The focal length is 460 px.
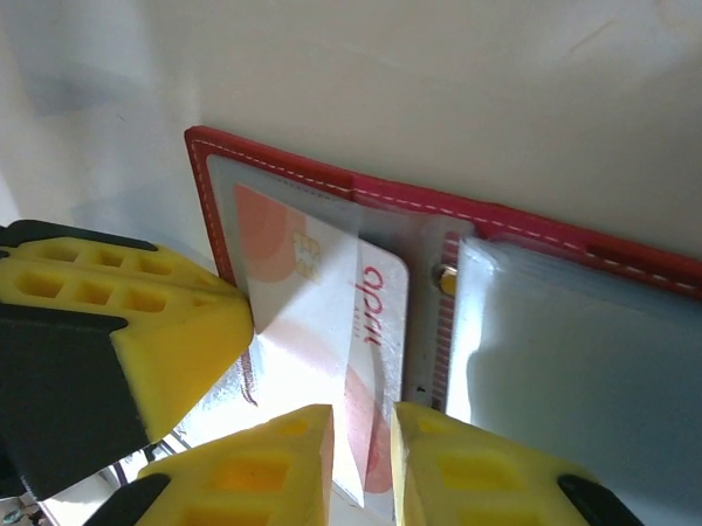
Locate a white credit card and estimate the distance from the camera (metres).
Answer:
[324, 296], 0.108 metres

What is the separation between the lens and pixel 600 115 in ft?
0.195

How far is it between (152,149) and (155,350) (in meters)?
0.067

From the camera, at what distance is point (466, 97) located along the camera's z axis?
0.232 feet

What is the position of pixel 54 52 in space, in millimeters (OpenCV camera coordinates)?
(-102, -73, 158)

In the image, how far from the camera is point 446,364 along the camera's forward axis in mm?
94

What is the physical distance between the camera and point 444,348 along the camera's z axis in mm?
93

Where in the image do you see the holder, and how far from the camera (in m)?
(511, 221), 0.073 m

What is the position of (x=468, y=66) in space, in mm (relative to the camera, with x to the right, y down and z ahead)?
(18, -30, 68)

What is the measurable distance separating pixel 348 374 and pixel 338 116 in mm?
62

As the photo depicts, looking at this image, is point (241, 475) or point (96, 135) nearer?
point (241, 475)

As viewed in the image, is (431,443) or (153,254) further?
(153,254)

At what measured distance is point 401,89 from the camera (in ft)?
0.253

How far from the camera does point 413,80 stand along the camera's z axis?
2.96 inches

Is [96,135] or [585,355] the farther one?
[96,135]

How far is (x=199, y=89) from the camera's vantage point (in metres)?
0.114

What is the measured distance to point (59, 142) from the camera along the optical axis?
0.192 meters

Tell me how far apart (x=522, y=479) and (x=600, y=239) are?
0.036 m

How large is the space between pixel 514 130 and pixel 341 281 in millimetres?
49
